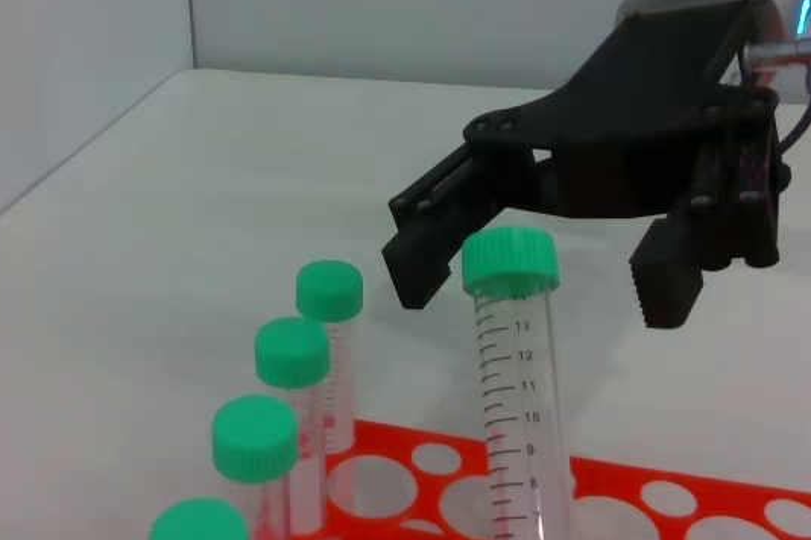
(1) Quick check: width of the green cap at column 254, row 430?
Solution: around 2.0 cm
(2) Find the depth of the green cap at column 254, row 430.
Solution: around 21.9 cm
